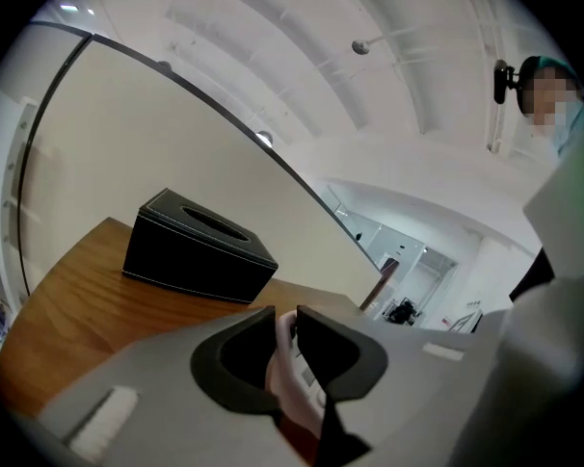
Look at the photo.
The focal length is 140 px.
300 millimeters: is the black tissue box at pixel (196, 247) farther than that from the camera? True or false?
False
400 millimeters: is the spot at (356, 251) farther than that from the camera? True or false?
True
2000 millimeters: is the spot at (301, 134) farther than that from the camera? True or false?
True
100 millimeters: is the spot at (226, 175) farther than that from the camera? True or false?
True
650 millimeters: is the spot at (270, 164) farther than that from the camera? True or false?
False
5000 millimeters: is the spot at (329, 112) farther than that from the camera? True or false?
False
